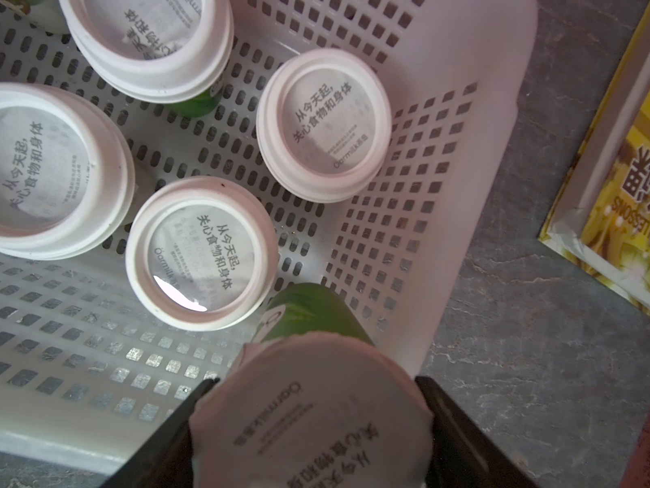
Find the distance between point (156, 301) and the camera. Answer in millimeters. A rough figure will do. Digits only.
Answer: 123
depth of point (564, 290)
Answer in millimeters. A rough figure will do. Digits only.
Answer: 286
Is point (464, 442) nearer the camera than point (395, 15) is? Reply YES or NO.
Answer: YES
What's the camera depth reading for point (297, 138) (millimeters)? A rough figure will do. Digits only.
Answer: 147
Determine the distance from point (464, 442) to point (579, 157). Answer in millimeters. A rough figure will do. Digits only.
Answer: 320
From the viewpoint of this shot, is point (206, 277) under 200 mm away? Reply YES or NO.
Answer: YES
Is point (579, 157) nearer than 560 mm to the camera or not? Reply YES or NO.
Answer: YES
